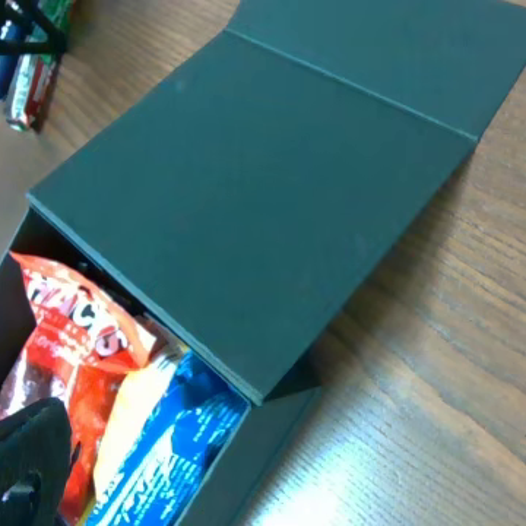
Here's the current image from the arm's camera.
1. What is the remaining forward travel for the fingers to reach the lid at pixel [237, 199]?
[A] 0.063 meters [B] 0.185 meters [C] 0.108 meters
B
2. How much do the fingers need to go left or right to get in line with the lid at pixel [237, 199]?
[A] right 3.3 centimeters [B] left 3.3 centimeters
B
